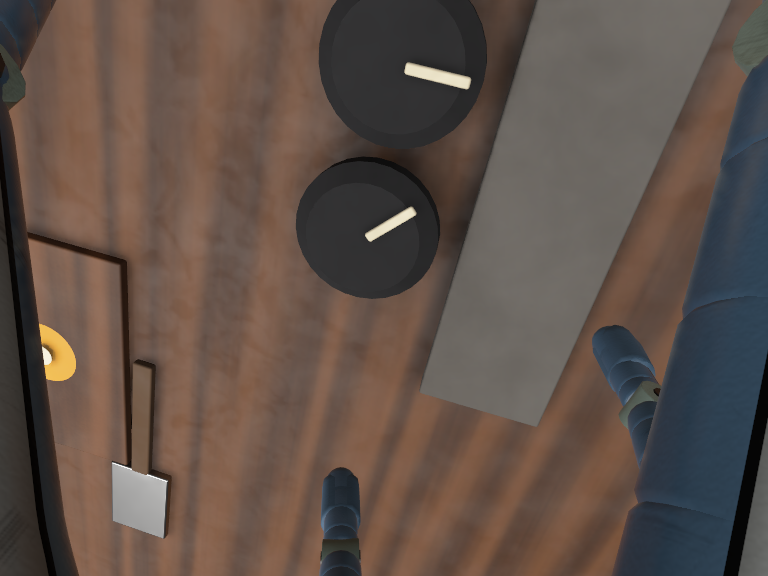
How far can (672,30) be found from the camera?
27.3cm

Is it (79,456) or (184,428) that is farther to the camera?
(79,456)

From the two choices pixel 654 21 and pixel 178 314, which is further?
pixel 178 314

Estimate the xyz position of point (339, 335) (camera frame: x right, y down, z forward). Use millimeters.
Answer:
(-34, 36, 419)

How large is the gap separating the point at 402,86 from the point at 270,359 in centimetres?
24.9

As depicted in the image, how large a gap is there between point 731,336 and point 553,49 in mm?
282

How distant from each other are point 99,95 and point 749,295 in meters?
0.416

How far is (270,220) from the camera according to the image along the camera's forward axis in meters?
0.386

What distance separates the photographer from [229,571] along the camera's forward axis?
581mm

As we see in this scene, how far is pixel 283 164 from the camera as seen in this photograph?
14.41 inches

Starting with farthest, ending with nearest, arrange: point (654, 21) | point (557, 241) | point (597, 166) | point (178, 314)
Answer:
point (178, 314) → point (557, 241) → point (597, 166) → point (654, 21)

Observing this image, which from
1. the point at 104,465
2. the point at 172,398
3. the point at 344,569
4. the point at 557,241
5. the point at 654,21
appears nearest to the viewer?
the point at 344,569

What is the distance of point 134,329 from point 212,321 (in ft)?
0.245

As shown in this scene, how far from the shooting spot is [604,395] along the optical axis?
396 millimetres

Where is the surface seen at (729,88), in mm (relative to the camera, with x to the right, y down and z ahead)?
(188, -108, 296)

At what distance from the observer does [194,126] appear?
1.202 feet

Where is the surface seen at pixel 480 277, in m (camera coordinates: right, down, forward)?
(0.062, -0.007, 0.352)

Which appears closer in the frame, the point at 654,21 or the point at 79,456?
the point at 654,21

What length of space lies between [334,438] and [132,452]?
202mm

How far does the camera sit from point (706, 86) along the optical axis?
0.978ft

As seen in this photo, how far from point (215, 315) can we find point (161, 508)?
0.243 meters

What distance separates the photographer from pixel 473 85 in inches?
11.12

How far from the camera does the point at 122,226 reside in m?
0.413
